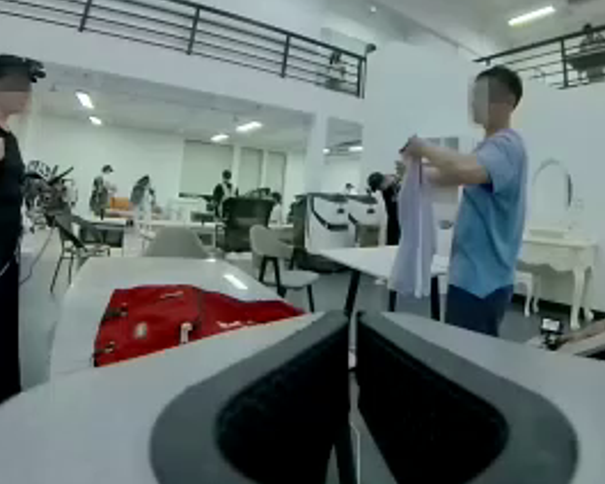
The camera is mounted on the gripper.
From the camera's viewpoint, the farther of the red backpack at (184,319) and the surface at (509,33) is the surface at (509,33).
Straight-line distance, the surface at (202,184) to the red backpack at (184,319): 630 centimeters.
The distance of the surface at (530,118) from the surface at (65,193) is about 404 centimeters.
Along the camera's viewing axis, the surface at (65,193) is 129 centimeters out.
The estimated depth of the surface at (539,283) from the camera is 291 centimeters.
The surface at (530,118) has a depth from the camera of 309 centimeters.
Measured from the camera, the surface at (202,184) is 659 centimeters away.
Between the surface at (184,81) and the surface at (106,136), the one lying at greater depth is the surface at (106,136).
